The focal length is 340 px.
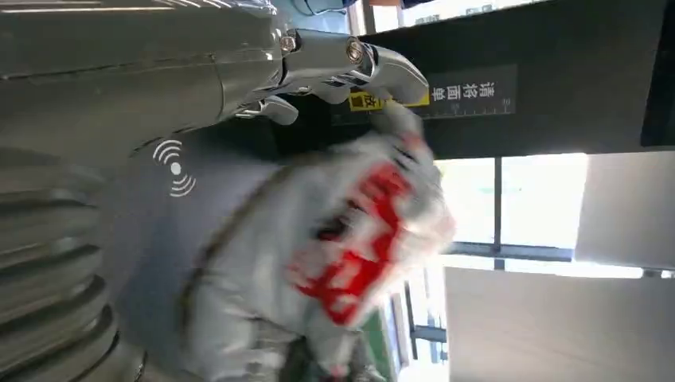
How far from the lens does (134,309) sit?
0.297 meters

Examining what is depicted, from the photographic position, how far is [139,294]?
0.303 m

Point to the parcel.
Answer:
(334, 255)

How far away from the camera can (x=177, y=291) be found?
34.5cm

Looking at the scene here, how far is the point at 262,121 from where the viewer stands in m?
0.511
